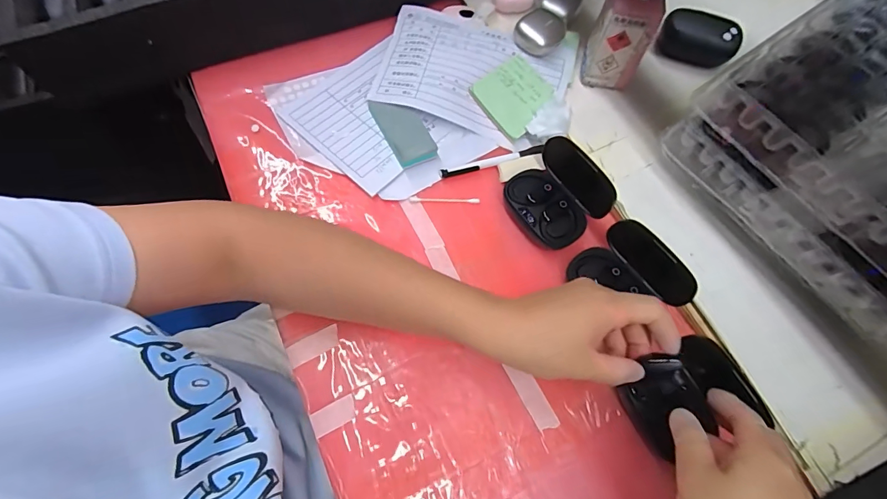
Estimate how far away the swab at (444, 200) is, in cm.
42.9
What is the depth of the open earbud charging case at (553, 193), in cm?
39.1
